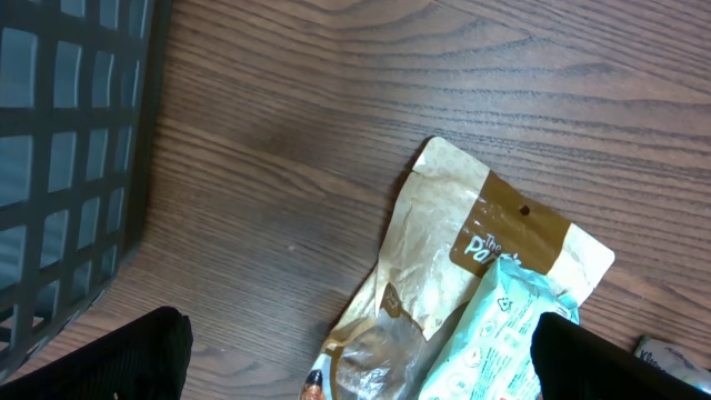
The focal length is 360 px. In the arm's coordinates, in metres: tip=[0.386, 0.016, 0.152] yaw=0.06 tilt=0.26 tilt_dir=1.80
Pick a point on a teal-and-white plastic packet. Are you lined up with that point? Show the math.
Teal-and-white plastic packet: at (482, 367)
Where the gripper would land: (365, 205)
Offset right in the picture: about 0.073 m
Offset up in the picture: about -0.087 m
Picture right, in the arm's axes = (cos(yaw), sin(yaw)) = (cos(0.06), sin(0.06)) = (0.998, 0.060)
Picture up, in the arm's axes = (-sin(yaw), cos(yaw)) = (-0.060, 0.998)
Move = offset right * picture right + offset up * picture up = 0.073 * (0.998, 0.060) + (-0.087) * (-0.060, 0.998) = (0.078, -0.082) m
Goal = tip + move = (0.386, 0.016) + (0.078, -0.082) = (0.464, -0.066) m
Distance to move = sqrt(0.078^2 + (-0.082)^2) = 0.113 m
Lined up (within 0.02 m)? 0.113 >= 0.02, so no
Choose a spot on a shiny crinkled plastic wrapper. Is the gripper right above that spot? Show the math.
Shiny crinkled plastic wrapper: at (464, 221)
Where the gripper would land: (365, 205)
Offset right in the picture: about 0.061 m
Offset up in the picture: about -0.003 m
Picture right, in the arm's axes = (cos(yaw), sin(yaw)) = (cos(0.06), sin(0.06)) = (0.998, 0.060)
Picture up, in the arm's axes = (-sin(yaw), cos(yaw)) = (-0.060, 0.998)
Move = offset right * picture right + offset up * picture up = 0.061 * (0.998, 0.060) + (-0.003) * (-0.060, 0.998) = (0.061, 0.001) m
Goal = tip + move = (0.386, 0.016) + (0.061, 0.001) = (0.447, 0.017) m
Distance to move = sqrt(0.061^2 + 0.001^2) = 0.061 m
Lined up (within 0.02 m)? 0.061 >= 0.02, so no
